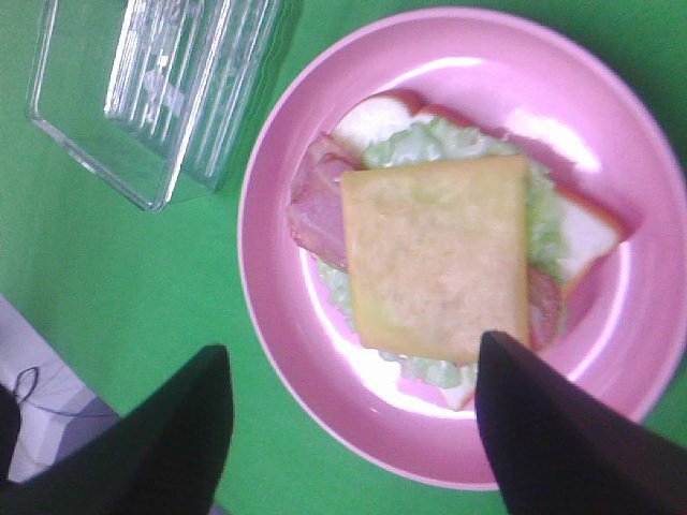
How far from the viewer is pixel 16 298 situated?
47.4cm

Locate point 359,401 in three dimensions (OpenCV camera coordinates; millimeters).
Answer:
(8, 87, 285)

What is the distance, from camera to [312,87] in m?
0.257

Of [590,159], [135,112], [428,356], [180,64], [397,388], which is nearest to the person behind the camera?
[590,159]

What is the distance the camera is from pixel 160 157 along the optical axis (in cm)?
35.1

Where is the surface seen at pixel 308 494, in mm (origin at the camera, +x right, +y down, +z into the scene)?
(-21, 157, 331)

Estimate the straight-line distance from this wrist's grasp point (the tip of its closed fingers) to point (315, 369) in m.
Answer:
0.177

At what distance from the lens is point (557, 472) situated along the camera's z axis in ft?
0.267

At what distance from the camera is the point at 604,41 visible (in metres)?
0.215

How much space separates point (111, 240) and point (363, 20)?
0.247 m

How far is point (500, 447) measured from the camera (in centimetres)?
10.6

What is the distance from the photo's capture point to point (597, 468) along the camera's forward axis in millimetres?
70

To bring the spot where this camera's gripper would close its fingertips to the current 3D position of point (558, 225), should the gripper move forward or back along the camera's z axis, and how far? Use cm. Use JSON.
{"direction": "forward", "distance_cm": 9.1}

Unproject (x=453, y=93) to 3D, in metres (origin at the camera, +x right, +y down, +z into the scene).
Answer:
(0.050, -0.065, 0.243)

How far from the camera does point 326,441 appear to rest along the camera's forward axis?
0.318 metres

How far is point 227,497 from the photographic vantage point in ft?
1.215

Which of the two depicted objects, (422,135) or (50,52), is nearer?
(422,135)

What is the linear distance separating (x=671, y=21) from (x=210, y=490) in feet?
0.723

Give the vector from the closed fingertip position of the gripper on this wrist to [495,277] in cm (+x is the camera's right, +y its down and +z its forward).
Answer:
(6.2, -1.5, 9.9)

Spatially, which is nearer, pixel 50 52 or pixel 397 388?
pixel 397 388

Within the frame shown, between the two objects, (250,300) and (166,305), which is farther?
(166,305)

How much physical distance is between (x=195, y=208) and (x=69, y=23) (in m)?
0.137

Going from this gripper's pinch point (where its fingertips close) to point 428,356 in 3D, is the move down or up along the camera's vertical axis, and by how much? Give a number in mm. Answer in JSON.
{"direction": "down", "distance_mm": 22}

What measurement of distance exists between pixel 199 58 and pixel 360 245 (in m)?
0.165

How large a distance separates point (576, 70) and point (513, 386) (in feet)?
0.478

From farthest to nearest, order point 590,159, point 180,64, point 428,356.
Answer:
point 180,64 → point 428,356 → point 590,159

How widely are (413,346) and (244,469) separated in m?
0.181
